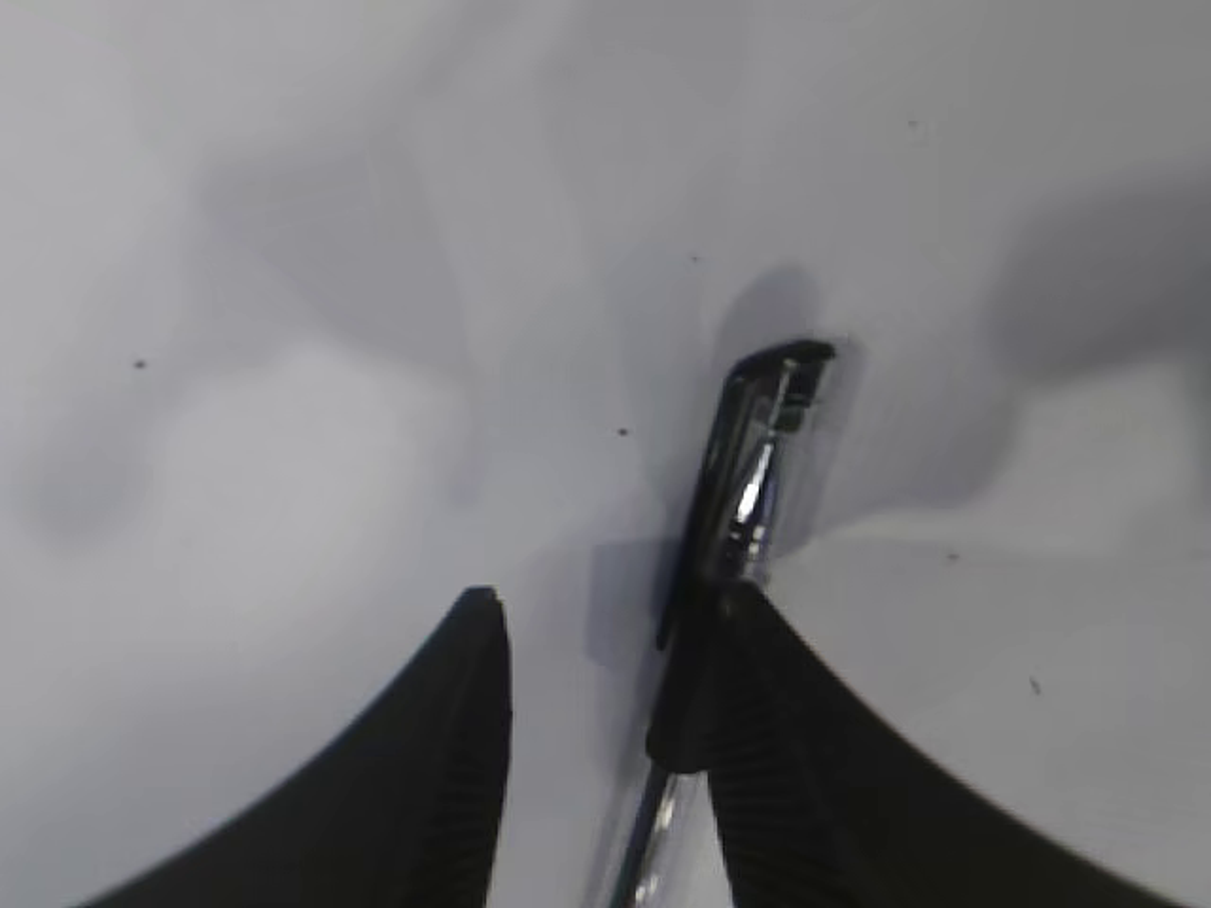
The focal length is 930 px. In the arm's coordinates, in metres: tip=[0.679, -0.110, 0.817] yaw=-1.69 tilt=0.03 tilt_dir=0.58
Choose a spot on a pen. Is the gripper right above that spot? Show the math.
Pen: at (742, 507)
Where the gripper would land: (600, 528)
Error right in the image ≈ 0.020 m
Error up in the image ≈ 0.007 m
Image right, in the arm's axes = (cos(yaw), sin(yaw)) = (cos(-1.69), sin(-1.69)) = (-0.119, -0.993)
Image up, in the arm's axes = (-sin(yaw), cos(yaw)) = (0.993, -0.119)
Move = error right × image right + error up × image up = 0.020 × (-0.119, -0.993) + 0.007 × (0.993, -0.119) = (0.005, -0.021) m
Target = tip + move = (0.679, -0.110) + (0.005, -0.021) = (0.684, -0.131) m
Length of the move = √(0.005² + (-0.021)²) = 0.022 m
Lined up (within 0.02 m)? 0.022 ≥ 0.02, so no
